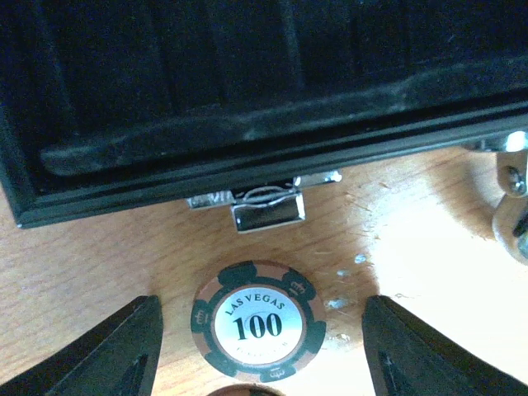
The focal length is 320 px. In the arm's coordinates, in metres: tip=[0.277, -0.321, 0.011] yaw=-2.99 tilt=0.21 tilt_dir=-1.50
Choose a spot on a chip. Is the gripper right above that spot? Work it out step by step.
Chip: at (259, 325)
Spot straight below the gripper: (263, 315)
Offset right in the picture ≈ -0.001 m
Offset up in the picture ≈ -0.003 m
Picture right, in the arm's axes = (cos(yaw), sin(yaw)) = (cos(-2.99), sin(-2.99)) = (-0.989, -0.151)
Picture up, in the arm's axes = (-sin(yaw), cos(yaw)) = (0.151, -0.989)
Move = offset right × picture right + offset up × picture up = -0.001 × (-0.989, -0.151) + (-0.003) × (0.151, -0.989) = (0.001, 0.003) m
Target = tip + move = (0.277, -0.321) + (0.001, 0.003) = (0.278, -0.318) m
Distance to move = √(0.001² + 0.003²) = 0.003 m
Lined up (within 0.02 m)? 0.003 < 0.02, so yes
